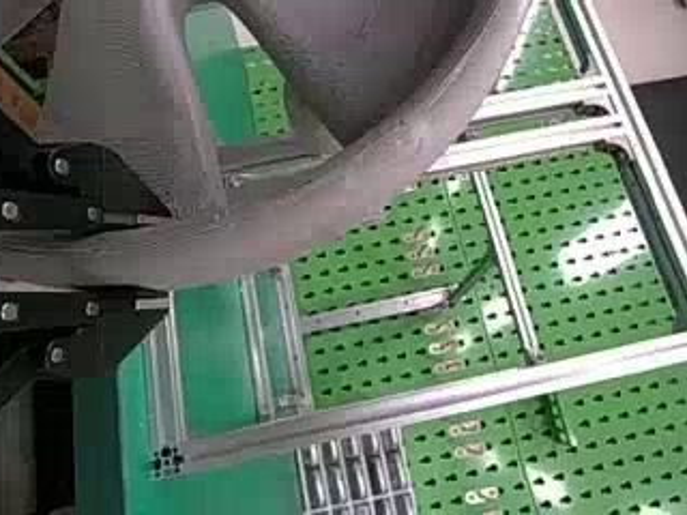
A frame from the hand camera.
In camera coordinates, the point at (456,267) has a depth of 122.7 centimetres.
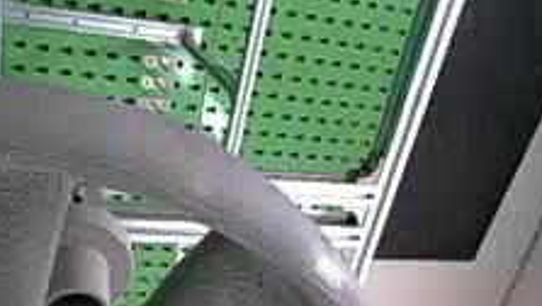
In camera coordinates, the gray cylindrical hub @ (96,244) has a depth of 28.9 centimetres.
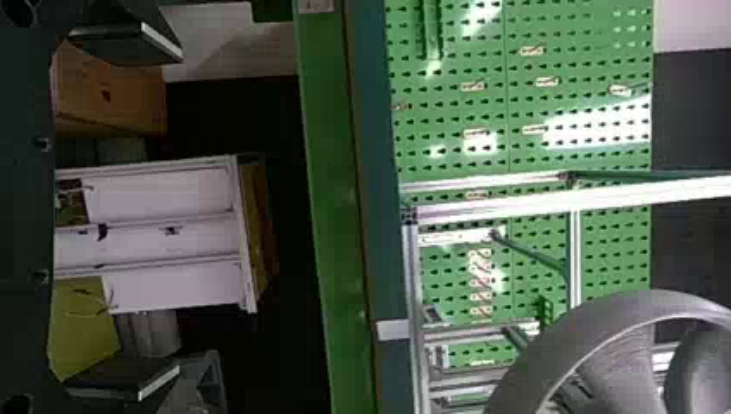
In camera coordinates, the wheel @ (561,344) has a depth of 27.6 centimetres.
